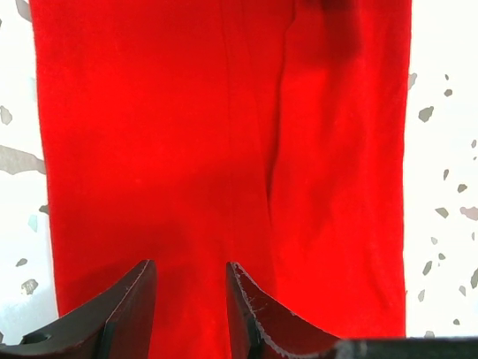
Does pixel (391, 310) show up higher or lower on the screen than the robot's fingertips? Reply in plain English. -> Pixel (391, 310) is lower in the image.
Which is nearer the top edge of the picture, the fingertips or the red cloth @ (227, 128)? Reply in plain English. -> The red cloth @ (227, 128) is closer to the top edge than the fingertips.
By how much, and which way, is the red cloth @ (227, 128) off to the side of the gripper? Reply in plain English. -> Looks like 0.019 meters to the right.
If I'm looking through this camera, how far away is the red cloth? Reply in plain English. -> Approximately 0.194 meters.
